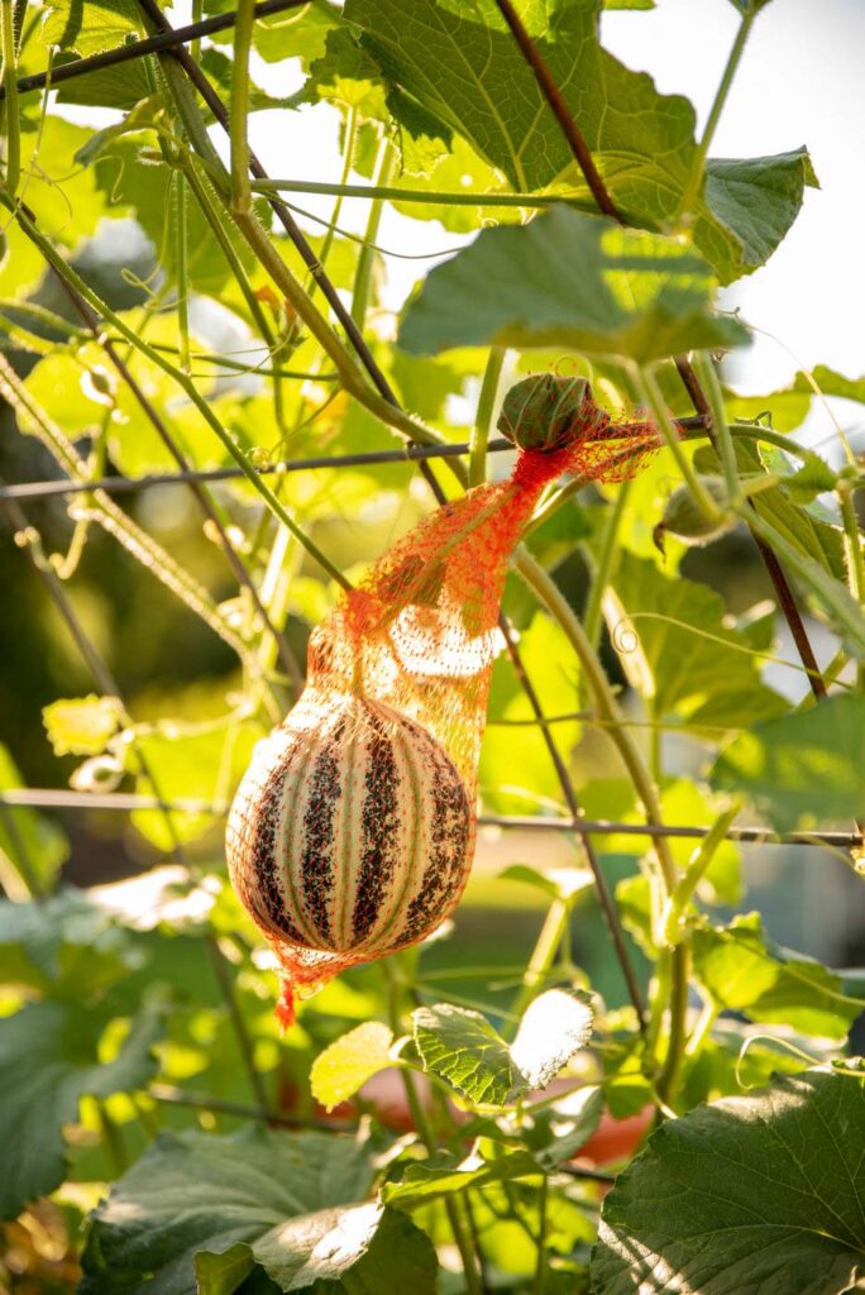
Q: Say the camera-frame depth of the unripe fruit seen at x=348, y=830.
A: 0.834 meters
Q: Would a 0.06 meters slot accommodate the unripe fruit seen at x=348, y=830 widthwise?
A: nope
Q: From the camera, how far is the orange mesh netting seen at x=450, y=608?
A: 0.927 meters
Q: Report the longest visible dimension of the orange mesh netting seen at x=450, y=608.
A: 0.341 meters
